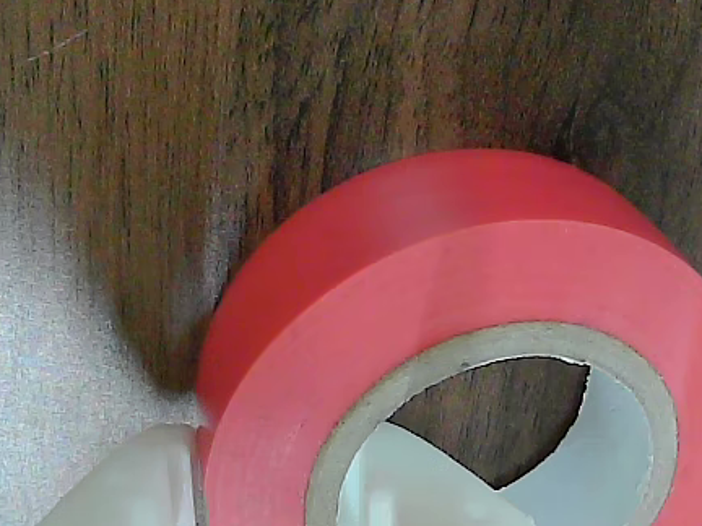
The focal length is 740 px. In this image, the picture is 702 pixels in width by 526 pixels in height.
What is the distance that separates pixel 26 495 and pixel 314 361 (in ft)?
0.177

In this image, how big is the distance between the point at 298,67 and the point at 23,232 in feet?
0.118

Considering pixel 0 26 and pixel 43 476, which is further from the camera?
pixel 43 476

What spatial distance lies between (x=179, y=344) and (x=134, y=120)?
2.9cm

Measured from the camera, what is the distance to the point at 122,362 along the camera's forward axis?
0.089m

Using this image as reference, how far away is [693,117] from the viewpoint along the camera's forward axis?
0.088m

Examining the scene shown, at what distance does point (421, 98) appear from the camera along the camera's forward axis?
0.260ft

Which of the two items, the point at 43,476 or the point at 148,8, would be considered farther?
the point at 43,476

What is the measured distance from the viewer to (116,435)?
0.094m

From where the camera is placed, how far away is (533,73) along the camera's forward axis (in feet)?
0.264

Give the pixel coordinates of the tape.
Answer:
[488,237]

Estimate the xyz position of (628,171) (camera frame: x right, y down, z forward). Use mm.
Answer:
(36, -11, 90)

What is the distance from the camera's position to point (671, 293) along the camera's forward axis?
81 mm

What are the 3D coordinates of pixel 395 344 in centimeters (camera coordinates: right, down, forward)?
(0.5, 0.9, 7.8)

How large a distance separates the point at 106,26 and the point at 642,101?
0.207ft

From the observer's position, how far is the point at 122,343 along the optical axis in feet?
0.287

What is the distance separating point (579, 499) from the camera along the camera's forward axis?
0.344 feet
